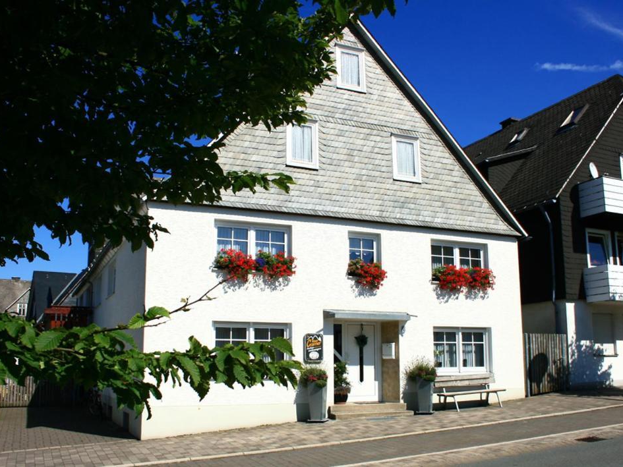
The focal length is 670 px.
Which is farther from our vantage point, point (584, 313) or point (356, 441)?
point (584, 313)

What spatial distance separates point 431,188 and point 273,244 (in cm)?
490

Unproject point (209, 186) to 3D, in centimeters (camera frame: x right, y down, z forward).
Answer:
(-74, -34, 487)

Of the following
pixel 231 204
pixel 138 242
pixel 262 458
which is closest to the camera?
pixel 138 242

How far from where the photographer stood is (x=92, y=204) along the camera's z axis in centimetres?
431

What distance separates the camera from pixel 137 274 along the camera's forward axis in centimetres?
1508

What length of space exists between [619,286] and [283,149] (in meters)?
11.5

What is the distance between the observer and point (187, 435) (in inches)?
540

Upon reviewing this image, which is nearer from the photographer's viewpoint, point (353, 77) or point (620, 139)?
point (353, 77)

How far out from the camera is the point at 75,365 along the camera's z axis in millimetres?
2927

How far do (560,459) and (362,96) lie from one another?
10548mm

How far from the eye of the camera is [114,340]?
3.02 meters

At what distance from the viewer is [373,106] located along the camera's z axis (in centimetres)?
1785

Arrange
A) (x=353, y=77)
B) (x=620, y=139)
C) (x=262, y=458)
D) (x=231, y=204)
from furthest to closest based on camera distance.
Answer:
1. (x=620, y=139)
2. (x=353, y=77)
3. (x=231, y=204)
4. (x=262, y=458)

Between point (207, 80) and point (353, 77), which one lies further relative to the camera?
point (353, 77)

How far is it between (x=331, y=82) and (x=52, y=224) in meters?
13.7

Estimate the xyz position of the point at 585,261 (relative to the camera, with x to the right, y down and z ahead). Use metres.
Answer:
(8.67, 0.88, 21.03)

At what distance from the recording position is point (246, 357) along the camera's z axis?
10.1 feet

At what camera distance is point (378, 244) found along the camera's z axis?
17162 mm

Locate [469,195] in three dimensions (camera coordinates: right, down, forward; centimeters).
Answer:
(443, -105, 1865)

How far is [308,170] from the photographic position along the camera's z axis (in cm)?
1647

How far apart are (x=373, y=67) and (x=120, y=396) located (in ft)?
53.8

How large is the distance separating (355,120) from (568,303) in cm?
893
